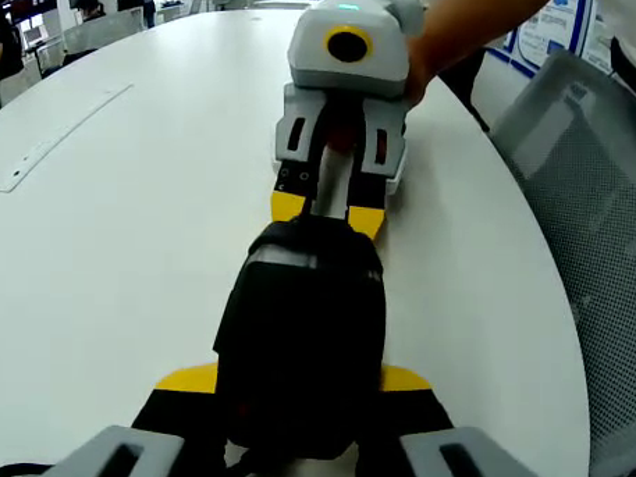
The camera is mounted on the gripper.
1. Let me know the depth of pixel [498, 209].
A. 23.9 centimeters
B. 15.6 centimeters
A
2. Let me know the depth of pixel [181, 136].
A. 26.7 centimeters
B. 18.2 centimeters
A
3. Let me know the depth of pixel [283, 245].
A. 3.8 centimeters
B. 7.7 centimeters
B
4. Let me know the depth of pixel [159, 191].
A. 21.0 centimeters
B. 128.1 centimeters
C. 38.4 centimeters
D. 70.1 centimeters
A
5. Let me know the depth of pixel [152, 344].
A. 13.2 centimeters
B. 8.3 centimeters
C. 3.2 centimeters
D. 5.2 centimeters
A
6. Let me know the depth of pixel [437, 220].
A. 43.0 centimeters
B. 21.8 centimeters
B
